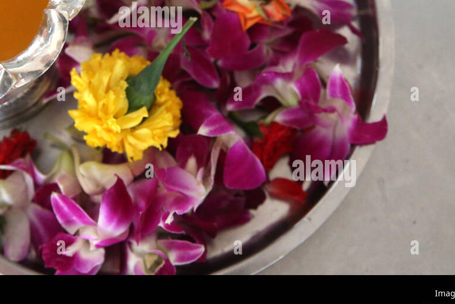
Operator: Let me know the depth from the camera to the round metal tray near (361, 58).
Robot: 44.1 centimeters
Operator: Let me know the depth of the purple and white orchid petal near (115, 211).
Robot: 37.1 centimeters
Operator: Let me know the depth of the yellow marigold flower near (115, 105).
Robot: 35.7 centimeters
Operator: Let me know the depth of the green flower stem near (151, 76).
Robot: 35.3 centimeters
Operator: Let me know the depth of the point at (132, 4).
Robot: 40.1 centimeters
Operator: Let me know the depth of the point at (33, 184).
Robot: 40.3 centimeters
